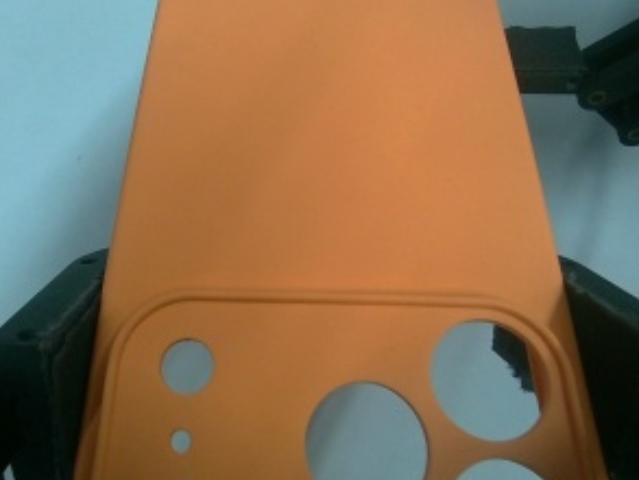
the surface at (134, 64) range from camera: 19.6cm
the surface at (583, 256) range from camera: 19.4cm
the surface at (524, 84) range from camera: 15.5cm
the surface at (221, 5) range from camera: 9.2cm
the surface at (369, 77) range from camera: 8.6cm
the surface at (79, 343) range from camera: 6.3cm
